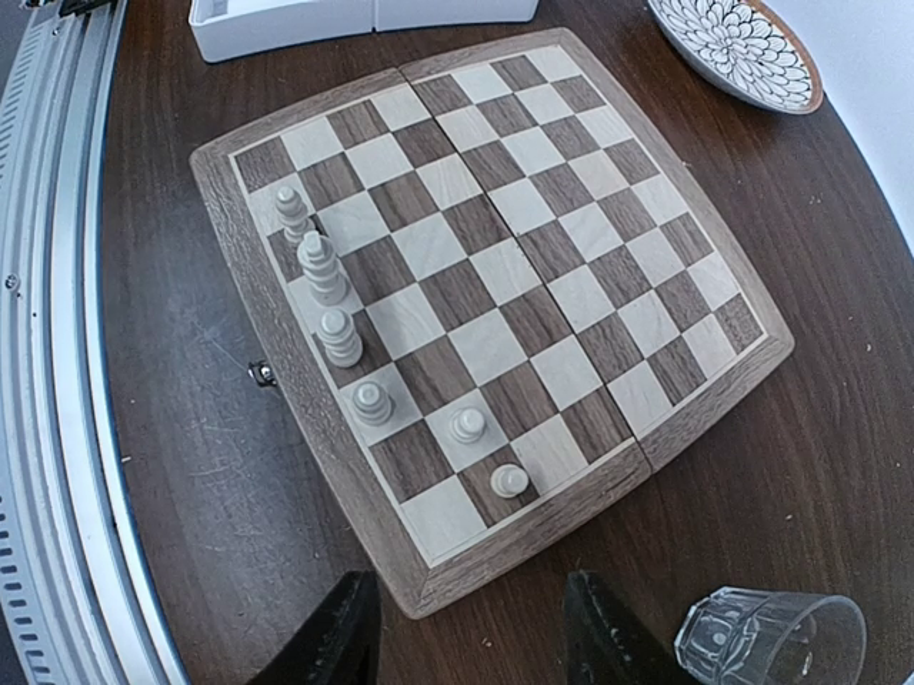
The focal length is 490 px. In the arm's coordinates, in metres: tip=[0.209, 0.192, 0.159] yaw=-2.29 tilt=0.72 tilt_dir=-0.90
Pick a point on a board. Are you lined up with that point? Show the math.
Board: at (550, 281)
Spot straight below the gripper: (429, 537)
Offset right in the image ≈ 0.063 m
Offset up in the image ≈ 0.127 m
Image right, in the arm's axes = (cos(yaw), sin(yaw)) = (cos(-2.29), sin(-2.29)) = (-0.659, -0.752)
Image up, in the arm's axes = (-sin(yaw), cos(yaw)) = (0.752, -0.659)
Move = offset right · image right + offset up · image up = 0.063 · (-0.659, -0.752) + 0.127 · (0.752, -0.659) = (0.054, -0.131) m
Goal = tip + move = (0.209, 0.192) + (0.054, -0.131) = (0.263, 0.061) m
Length of the move = √(0.054² + (-0.131)²) = 0.142 m
Lined up (within 0.02 m)? 0.142 ≥ 0.02, so no
